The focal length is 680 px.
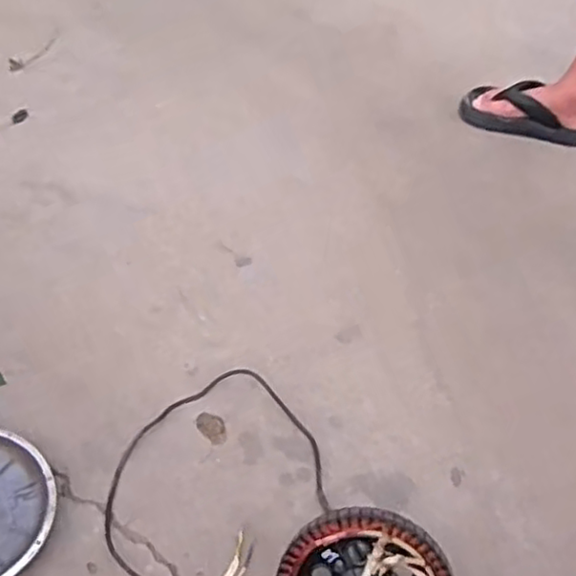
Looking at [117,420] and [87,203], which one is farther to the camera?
[87,203]

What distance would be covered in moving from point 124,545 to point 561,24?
1.51 metres

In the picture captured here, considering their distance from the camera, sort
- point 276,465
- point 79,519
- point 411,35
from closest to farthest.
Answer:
1. point 79,519
2. point 276,465
3. point 411,35

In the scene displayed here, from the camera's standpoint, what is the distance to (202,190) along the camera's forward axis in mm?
1250

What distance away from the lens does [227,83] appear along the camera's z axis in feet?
4.94

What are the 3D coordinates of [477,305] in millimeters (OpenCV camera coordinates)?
(306, 32, 1126)

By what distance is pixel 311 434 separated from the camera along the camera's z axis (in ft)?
3.06

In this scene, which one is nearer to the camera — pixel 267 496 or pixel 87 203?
pixel 267 496

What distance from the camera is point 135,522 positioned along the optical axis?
2.667 ft

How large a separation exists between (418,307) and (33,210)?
65.9 centimetres

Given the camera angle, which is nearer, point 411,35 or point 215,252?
point 215,252

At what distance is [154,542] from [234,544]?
0.10 meters

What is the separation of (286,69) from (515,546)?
3.654 feet

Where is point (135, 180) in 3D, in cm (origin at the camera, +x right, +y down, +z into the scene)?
(-27.0, -18.4, 122.7)

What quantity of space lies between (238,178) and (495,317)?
0.52m

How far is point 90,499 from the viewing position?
2.709 feet

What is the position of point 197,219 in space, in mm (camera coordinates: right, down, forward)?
(-158, -114, 1203)

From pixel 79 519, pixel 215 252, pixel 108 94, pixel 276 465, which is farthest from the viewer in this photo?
pixel 108 94

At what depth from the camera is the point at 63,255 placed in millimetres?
1106

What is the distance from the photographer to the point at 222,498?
0.85 meters

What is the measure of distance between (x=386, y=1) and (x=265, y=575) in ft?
4.76

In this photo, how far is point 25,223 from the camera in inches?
45.12

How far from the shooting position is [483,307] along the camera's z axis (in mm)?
1126
